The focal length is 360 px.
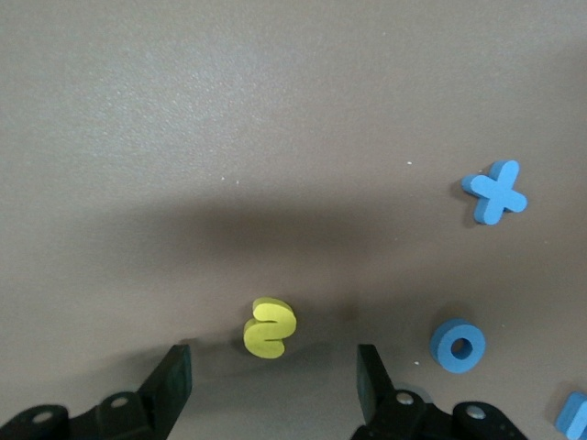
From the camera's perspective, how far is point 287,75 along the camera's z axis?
0.14 meters

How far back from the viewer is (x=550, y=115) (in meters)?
0.17

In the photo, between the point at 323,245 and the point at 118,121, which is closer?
the point at 118,121

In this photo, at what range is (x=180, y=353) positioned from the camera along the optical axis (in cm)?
14.4

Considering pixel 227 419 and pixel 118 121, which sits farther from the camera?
pixel 227 419

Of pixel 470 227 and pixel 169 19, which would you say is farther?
pixel 470 227

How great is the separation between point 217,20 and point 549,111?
0.509ft

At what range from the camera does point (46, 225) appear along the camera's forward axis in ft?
0.46

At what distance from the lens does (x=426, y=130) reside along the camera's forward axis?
6.22 inches

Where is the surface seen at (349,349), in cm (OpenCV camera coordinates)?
(2.5, 6.0, 16.8)

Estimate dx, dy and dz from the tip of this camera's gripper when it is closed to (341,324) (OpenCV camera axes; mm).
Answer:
(31, -15, 1)

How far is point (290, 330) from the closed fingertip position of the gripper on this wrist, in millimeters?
21

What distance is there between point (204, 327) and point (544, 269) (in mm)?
169

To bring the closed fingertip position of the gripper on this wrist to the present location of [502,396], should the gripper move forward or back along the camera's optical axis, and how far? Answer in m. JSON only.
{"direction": "forward", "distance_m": 0.022}

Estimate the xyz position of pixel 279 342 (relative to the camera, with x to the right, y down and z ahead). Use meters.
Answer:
(-0.007, 0.051, 0.153)

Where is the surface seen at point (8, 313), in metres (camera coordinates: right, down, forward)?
(-0.116, 0.036, 0.142)

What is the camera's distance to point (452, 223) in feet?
0.55

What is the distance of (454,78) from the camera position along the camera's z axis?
0.16 metres

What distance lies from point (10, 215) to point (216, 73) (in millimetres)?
98

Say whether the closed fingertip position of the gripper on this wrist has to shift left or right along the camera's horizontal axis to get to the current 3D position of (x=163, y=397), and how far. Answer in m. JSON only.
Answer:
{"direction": "left", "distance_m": 0.036}

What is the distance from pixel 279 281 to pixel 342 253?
3.1cm

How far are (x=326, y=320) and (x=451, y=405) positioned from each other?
3.33 inches

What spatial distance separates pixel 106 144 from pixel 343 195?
9.8 centimetres

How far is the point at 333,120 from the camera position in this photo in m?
0.15

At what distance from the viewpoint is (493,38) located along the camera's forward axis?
157 millimetres
